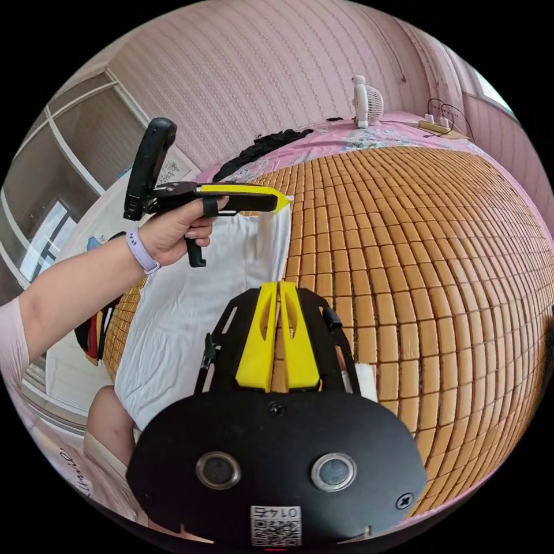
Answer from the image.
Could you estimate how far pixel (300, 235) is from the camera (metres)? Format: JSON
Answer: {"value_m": 0.303}
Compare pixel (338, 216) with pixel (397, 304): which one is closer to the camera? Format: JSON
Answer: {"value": "pixel (397, 304)"}
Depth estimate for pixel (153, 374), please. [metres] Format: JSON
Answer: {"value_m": 0.275}
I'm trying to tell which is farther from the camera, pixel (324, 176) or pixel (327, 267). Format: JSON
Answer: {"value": "pixel (324, 176)"}
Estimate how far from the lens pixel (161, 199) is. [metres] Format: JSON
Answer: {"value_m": 0.139}
